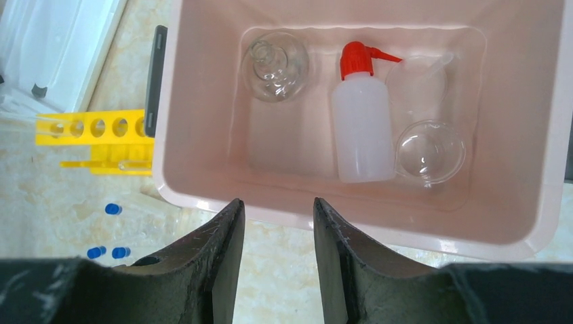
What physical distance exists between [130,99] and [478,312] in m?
0.488

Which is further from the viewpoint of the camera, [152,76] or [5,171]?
[5,171]

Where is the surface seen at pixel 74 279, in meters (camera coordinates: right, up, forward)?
(-0.024, -0.013, 0.033)

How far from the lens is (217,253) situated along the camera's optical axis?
84 millimetres

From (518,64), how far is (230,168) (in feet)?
0.918

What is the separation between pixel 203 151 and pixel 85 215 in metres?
0.297

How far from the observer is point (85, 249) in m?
0.451

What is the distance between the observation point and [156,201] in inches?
16.43

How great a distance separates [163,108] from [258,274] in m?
0.239

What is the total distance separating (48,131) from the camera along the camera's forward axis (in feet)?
1.160

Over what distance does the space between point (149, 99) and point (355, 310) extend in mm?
260

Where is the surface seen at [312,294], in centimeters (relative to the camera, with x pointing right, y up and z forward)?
(3.2, -16.2, 35.6)

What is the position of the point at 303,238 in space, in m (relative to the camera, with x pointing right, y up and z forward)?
(0.021, -0.095, 0.361)

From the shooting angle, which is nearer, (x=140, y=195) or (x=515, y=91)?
(x=515, y=91)

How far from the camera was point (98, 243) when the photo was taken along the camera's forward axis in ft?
1.457

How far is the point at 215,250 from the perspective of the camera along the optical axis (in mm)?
85

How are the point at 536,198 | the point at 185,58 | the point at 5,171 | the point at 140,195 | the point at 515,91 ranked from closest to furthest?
the point at 536,198
the point at 515,91
the point at 185,58
the point at 140,195
the point at 5,171

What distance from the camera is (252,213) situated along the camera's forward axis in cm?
22.3

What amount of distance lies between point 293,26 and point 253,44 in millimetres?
56

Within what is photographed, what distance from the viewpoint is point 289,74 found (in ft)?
1.030

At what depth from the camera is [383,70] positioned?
0.336 m

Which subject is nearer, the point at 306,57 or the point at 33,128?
the point at 306,57

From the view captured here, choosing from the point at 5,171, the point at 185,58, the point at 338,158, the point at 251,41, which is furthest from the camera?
the point at 5,171
